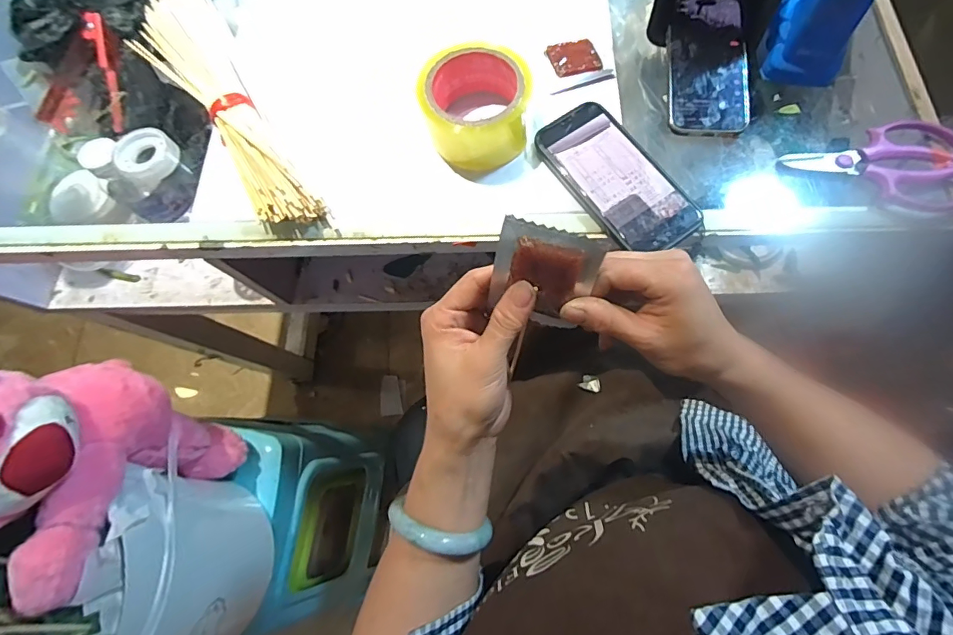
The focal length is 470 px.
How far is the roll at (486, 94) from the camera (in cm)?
42.6
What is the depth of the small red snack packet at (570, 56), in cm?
47.2
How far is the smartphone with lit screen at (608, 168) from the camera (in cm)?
42.0
